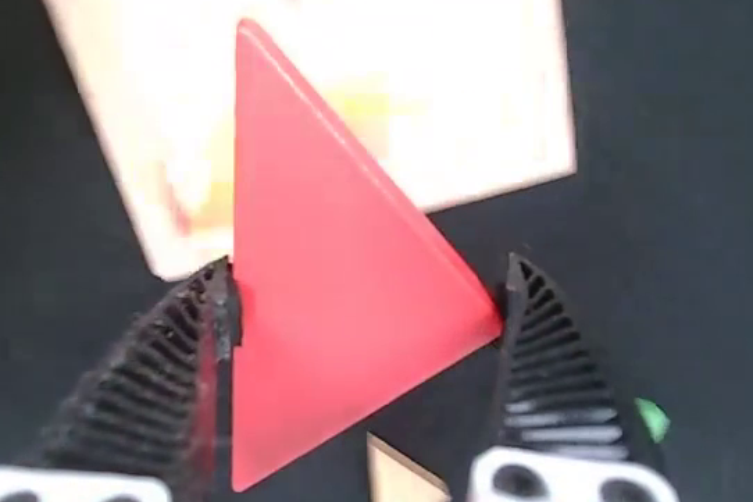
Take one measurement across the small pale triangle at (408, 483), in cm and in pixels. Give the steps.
Actual size ≈ 2.5 cm
Edges: (370, 487), (444, 481)
Size in pixels = √((444 − 370)² + (487 − 481)²) = 74 px
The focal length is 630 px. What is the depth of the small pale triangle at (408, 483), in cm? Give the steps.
Distance from the camera = focal length × actual size / size in pixels = 630 × 2.5 / 74 = 21.3 cm
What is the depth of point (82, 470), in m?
0.079
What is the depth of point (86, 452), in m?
0.081
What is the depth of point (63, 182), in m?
0.168
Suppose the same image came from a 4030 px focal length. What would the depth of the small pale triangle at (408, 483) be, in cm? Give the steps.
Distance from the camera = focal length × actual size / size in pixels = 4030 × 2.5 / 74 = 136.1 cm
